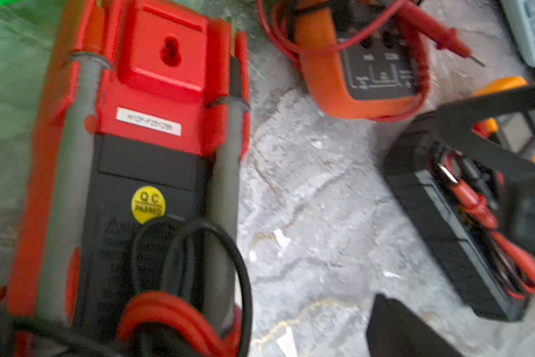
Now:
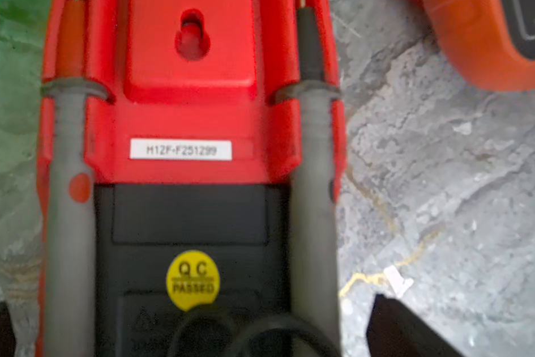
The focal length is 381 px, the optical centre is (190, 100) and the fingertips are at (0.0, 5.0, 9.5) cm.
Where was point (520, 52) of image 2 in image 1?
[350, 94]
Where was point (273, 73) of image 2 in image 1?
[211, 89]
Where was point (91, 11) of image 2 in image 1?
[110, 16]
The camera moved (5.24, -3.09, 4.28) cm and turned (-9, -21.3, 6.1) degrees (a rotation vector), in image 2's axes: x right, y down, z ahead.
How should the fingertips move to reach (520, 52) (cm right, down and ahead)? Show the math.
In image 1: (350, 94)
Lens distortion: small
Without the rotation = (350, 94) rotated by (9, 21.3, -6.1) degrees = (560, -9)
Shift in y = -9 - 52 = -61 px
Pixels from centre = -9 - 100 = -109 px
Depth = (focal length * move down - pixels from centre * move ahead) / shift = (381 * (-3.09) - (-109) * 4.28) / (-61) = (-1177.29 - (-466.52)) / (-61) = -710.77 / (-61) = 11.7 cm
Right of the camera = (x - centre x) * depth / focal length = (520 - 190) * 11.7 / 381 = 10.1 cm
Down from the camera = (y - centre y) * depth / focal length = (52 - 100) * 11.7 / 381 = -1.5 cm
From the fingertips = (right, down, depth) - fingertips = (10.1, -1.5, 11.7) - (0.0, 5.0, 9.5) = (10.1, -6.5, 2.2) cm
Between the fingers? no
